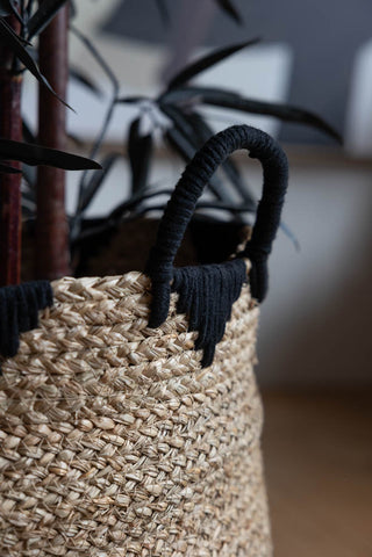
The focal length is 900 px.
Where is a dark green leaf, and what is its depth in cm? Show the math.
Position in the image: (249, 106)
Opposite edges: (165, 94), (340, 136)
Apparent span = sqrt((340 - 165)**2 + (136 - 94)**2) = 180 px
Physical span ~ 13.0 cm
Depth = focal length * physical span / apparent span = 900 * 13.0 / 180 = 65.0 cm
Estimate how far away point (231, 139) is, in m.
0.520
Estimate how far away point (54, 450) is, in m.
0.495
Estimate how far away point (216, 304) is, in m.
0.536
